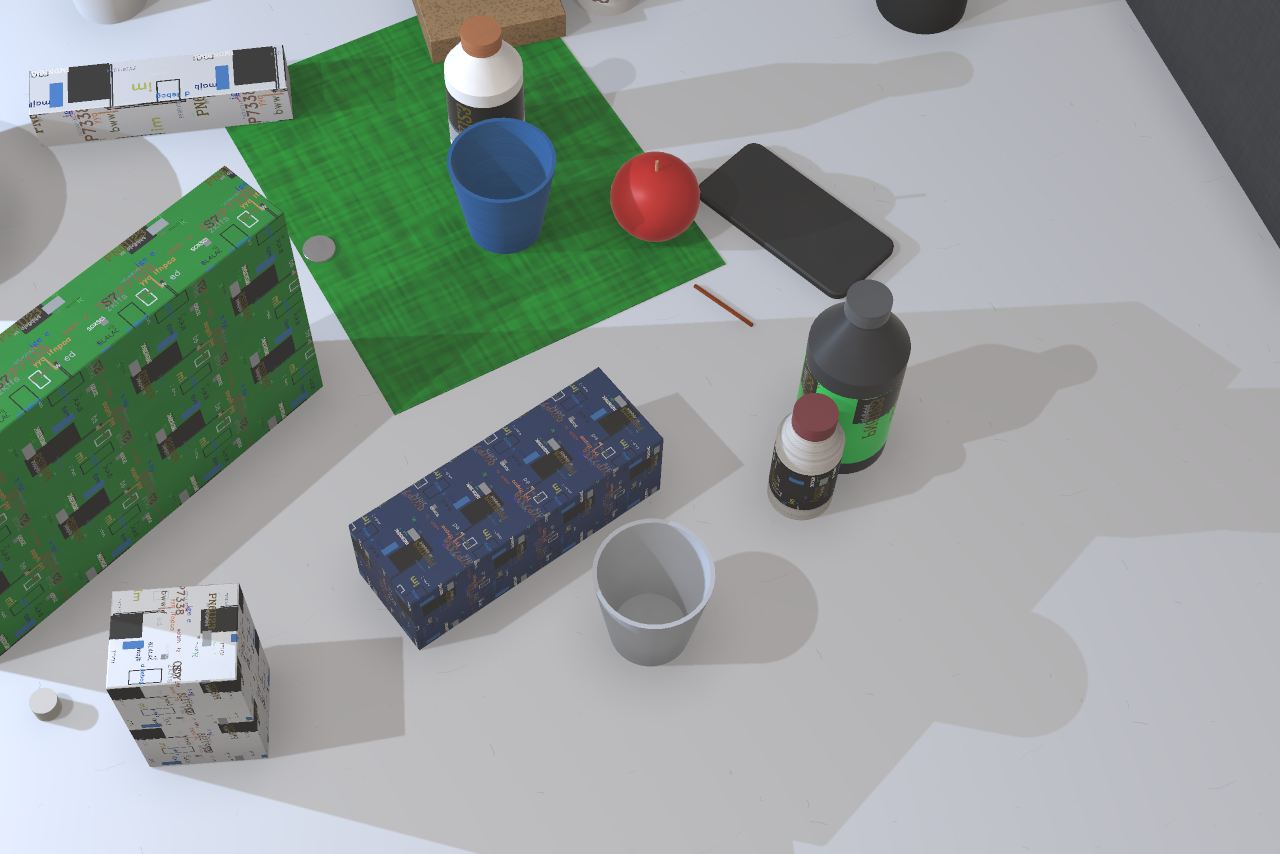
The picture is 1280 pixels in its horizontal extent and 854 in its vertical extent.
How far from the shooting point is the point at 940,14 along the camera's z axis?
1.499 meters

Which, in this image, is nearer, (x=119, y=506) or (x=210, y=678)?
(x=210, y=678)

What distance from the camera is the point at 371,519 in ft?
3.899

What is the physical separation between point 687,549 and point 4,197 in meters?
0.618

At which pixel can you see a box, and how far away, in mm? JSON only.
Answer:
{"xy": [507, 506], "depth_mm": 1196}

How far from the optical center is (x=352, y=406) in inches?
51.80

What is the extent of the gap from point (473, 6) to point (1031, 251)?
48.8cm

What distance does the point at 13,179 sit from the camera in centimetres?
141.4

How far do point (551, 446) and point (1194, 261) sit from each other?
53.6 centimetres

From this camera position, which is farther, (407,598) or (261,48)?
(261,48)

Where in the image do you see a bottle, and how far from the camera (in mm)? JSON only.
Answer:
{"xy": [859, 368], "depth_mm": 1192}

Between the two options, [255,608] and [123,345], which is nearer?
[123,345]

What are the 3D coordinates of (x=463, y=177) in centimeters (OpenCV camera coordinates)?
(-13.2, -18.7, 136.9)

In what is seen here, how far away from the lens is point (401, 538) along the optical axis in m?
1.182

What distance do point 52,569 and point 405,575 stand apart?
0.234 meters

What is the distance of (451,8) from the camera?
148.1cm

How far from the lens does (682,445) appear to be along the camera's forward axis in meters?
1.306

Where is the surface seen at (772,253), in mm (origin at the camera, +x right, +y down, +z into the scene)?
(101, -132, 1393)

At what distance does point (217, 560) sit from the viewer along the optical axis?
124.9 cm
